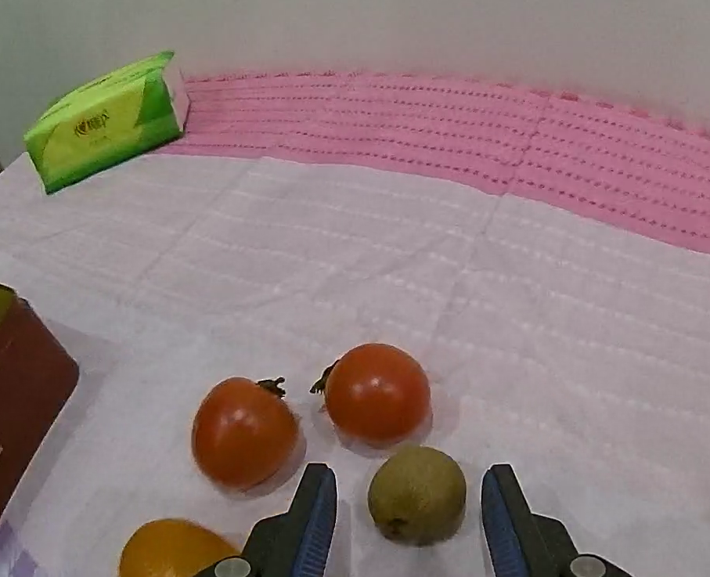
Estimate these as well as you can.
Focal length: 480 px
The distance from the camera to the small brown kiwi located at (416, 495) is 11.2 cm.
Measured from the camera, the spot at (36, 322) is 17.0 cm away.
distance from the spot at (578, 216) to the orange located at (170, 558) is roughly 21.3 cm
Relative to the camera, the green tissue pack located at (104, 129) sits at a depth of 33.5 cm.
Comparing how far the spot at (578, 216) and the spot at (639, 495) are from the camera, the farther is the spot at (578, 216).
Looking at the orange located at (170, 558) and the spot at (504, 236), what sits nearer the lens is the orange located at (170, 558).
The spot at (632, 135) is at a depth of 26.0 cm.
